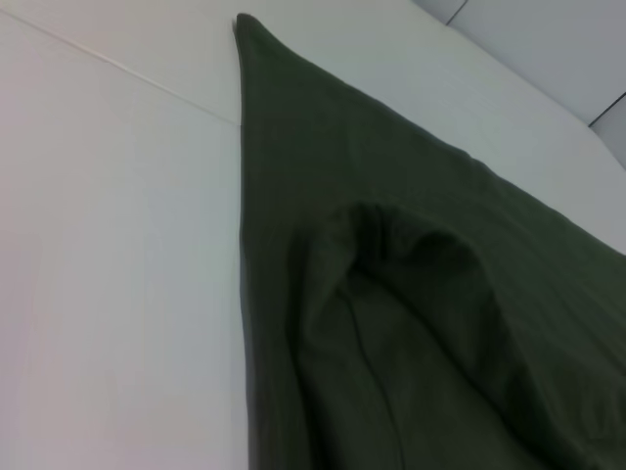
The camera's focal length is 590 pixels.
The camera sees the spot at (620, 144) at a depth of 42.5 inches.
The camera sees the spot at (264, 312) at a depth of 9.7 inches.
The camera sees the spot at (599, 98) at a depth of 43.0 inches.
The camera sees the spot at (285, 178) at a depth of 13.0 inches.
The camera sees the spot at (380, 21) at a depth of 27.8 inches.
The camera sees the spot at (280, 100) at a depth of 15.4 inches.
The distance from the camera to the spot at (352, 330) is 10.7 inches.
